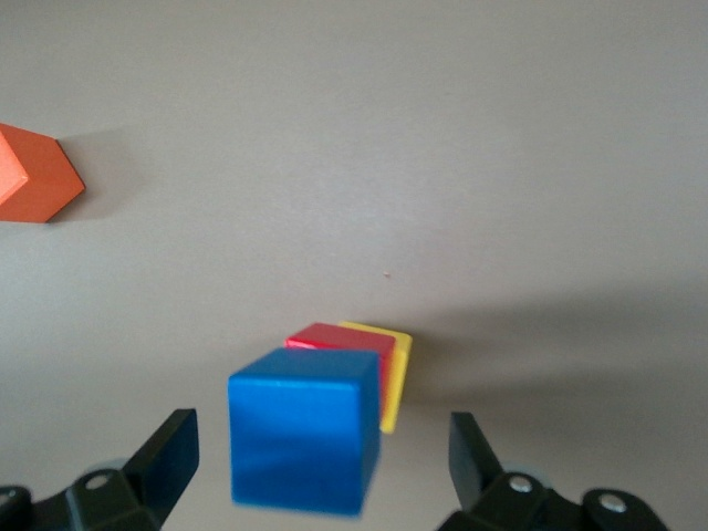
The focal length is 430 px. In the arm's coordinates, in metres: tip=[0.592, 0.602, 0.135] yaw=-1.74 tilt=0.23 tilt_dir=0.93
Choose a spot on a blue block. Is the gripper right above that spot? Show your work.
Blue block: pixel (298, 441)
Where the gripper would land: (328, 423)
Error right in the image ≈ -0.002 m
Error up in the image ≈ 0.004 m
Image right, in the arm's axes = (cos(yaw), sin(yaw)) = (cos(-1.74), sin(-1.74)) = (-0.168, -0.986)
Image up, in the arm's axes = (-sin(yaw), cos(yaw)) = (0.986, -0.168)
Move = error right × image right + error up × image up = -0.002 × (-0.168, -0.986) + 0.004 × (0.986, -0.168) = (0.004, 0.001) m
Goal = tip + move = (0.592, 0.602) + (0.004, 0.001) = (0.596, 0.603) m
Distance to move = √(0.004² + 0.001²) = 0.004 m
Lined up (within 0.02 m)? 0.004 < 0.02, so yes
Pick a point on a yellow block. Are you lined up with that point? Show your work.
Yellow block: pixel (397, 376)
Where the gripper would land: (328, 423)
Error right in the image ≈ 0.016 m
Error up in the image ≈ -0.006 m (as if seen from straight overhead; perspective puts the point's pixel above the landing spot)
Image right, in the arm's axes = (cos(yaw), sin(yaw)) = (cos(-1.74), sin(-1.74)) = (-0.168, -0.986)
Image up, in the arm's axes = (-sin(yaw), cos(yaw)) = (0.986, -0.168)
Move = error right × image right + error up × image up = 0.016 × (-0.168, -0.986) + (-0.006) × (0.986, -0.168) = (-0.009, -0.015) m
Goal = tip + move = (0.592, 0.602) + (-0.009, -0.015) = (0.583, 0.587) m
Distance to move = √((-0.009)² + (-0.015)²) = 0.017 m
Lined up (within 0.02 m)? 0.017 < 0.02, so yes
